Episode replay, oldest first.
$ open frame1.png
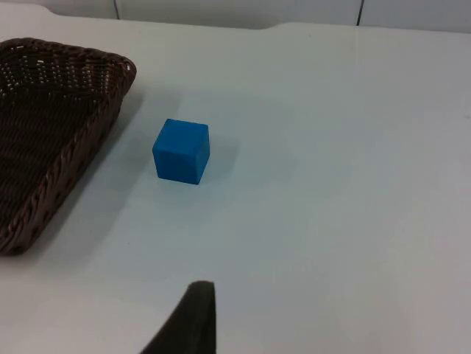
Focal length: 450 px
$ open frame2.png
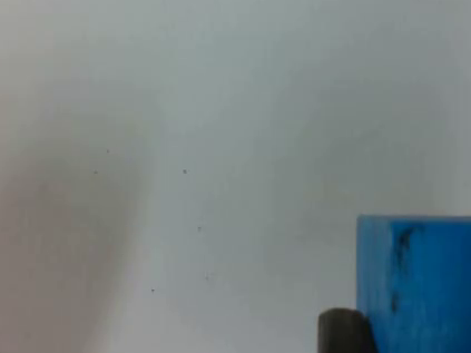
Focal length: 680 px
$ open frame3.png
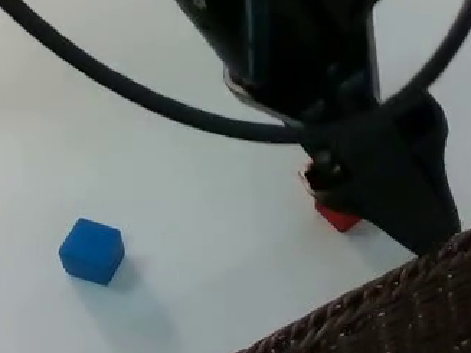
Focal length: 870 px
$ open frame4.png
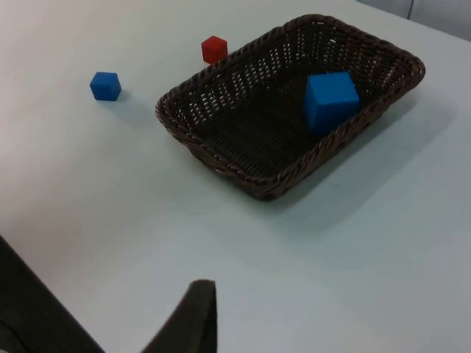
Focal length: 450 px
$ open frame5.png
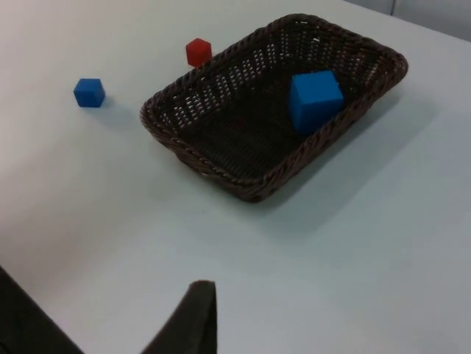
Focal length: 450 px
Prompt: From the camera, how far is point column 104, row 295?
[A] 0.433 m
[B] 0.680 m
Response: [A]

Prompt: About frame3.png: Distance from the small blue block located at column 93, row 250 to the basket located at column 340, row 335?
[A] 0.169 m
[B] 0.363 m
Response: [A]

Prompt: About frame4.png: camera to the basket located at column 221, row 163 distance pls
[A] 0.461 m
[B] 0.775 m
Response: [A]

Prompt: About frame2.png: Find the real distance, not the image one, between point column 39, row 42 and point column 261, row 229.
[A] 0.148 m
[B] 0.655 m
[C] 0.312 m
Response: [A]

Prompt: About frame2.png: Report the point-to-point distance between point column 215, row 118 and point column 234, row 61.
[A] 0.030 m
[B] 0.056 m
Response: [A]

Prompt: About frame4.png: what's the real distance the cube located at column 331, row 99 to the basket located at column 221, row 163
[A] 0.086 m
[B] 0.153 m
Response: [B]

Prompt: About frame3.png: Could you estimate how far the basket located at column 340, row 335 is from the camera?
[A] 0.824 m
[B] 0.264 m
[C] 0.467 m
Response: [C]

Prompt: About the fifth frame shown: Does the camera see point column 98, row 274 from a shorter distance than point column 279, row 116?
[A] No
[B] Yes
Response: [B]

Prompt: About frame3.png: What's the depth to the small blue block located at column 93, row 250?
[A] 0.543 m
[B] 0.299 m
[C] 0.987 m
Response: [A]

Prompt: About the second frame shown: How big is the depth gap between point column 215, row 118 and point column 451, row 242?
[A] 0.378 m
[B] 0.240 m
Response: [B]

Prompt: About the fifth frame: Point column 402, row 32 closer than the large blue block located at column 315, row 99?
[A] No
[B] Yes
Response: [A]

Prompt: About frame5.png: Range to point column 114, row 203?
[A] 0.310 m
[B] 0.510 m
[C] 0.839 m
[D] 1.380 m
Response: [B]

